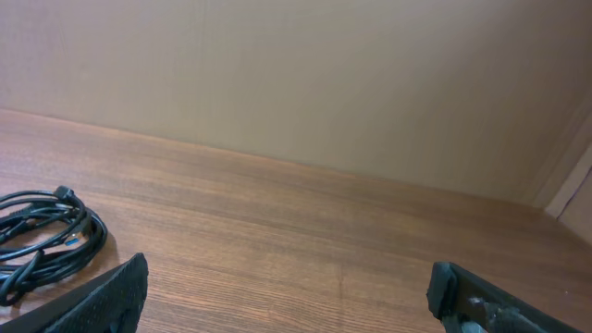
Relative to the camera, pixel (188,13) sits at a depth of 0.54 metres.
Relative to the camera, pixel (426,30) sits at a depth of 0.53 metres.
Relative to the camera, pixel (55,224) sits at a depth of 0.35 metres.
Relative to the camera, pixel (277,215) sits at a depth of 0.45 metres.
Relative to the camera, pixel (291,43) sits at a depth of 0.55 metres.
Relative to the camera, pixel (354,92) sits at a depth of 0.58 metres.
